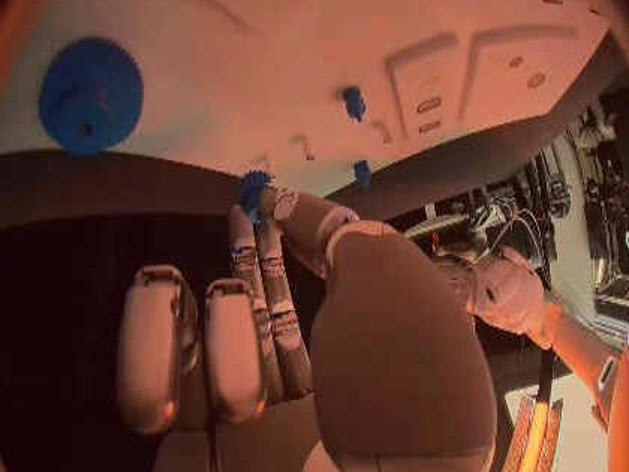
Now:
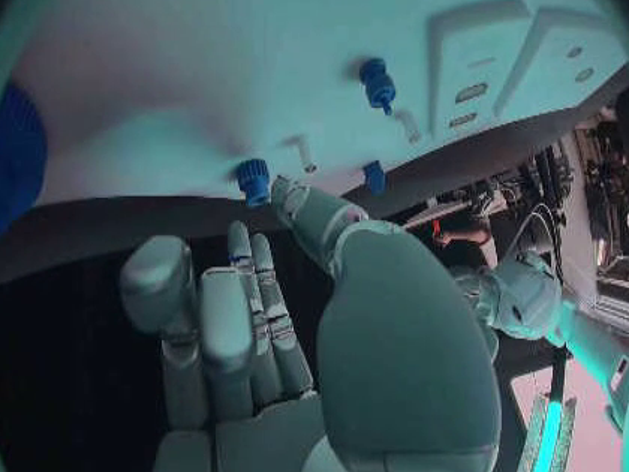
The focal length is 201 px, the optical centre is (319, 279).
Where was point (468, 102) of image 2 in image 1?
[428, 112]
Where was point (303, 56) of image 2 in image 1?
[306, 85]
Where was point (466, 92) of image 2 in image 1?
[424, 104]
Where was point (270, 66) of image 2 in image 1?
[286, 90]
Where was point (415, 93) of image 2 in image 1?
[385, 107]
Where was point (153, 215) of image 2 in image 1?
[187, 184]
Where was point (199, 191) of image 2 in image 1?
[227, 168]
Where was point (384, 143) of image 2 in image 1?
[367, 145]
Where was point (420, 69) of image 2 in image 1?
[385, 91]
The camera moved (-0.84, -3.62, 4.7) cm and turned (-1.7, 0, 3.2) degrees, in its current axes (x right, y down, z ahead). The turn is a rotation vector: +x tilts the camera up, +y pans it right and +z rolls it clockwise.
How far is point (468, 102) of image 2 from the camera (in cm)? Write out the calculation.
Same point in image 1: (428, 112)
Lens distortion: too large to triangulate
Estimated depth: about 9.8 cm
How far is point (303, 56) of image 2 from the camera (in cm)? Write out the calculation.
Same point in image 1: (306, 85)
Lens distortion: too large to triangulate
Estimated depth: about 6.1 cm
